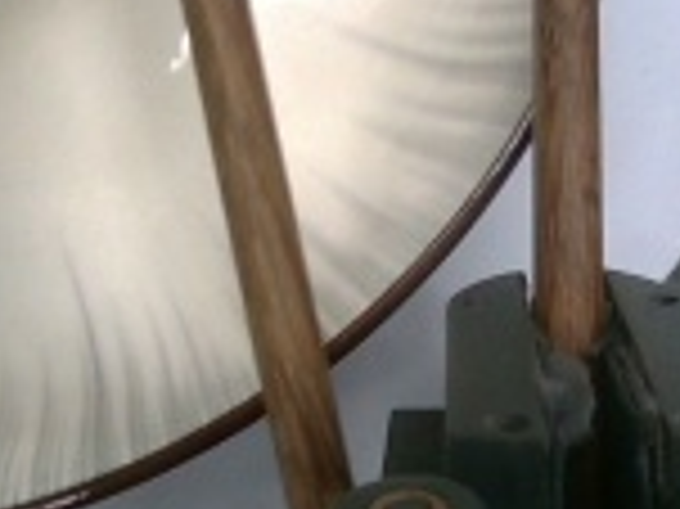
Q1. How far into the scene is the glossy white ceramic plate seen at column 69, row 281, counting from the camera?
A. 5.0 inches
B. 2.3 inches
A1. A. 5.0 inches

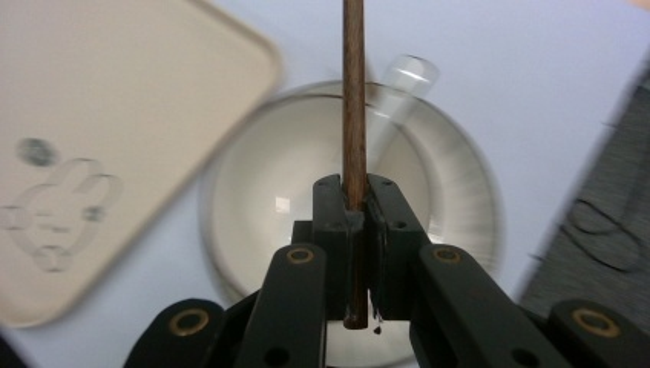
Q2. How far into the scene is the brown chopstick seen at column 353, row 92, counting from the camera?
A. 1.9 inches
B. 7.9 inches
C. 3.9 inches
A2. C. 3.9 inches

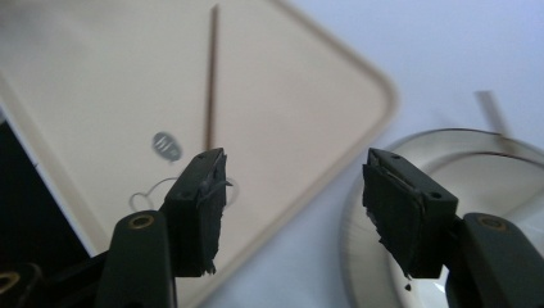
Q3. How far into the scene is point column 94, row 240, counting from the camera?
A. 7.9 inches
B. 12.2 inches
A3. A. 7.9 inches

